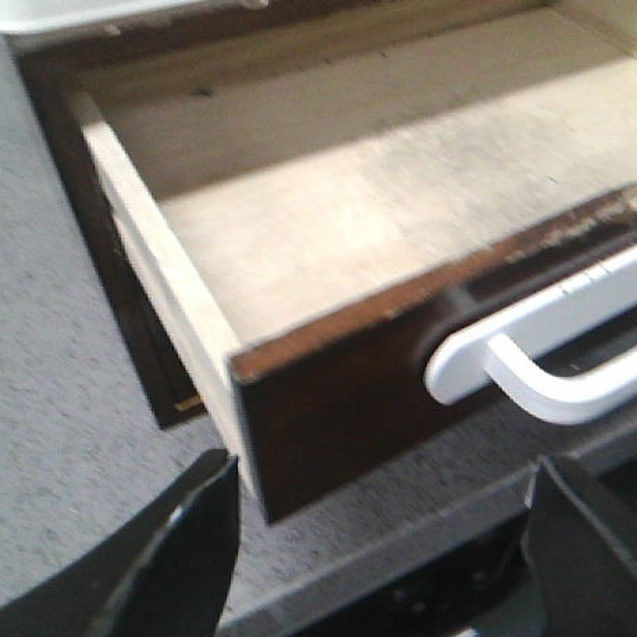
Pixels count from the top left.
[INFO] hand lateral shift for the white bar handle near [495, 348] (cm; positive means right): +3
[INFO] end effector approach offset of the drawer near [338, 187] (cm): 23
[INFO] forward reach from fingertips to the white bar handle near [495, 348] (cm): 9
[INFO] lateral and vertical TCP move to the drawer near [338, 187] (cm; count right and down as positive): (-2, -1)
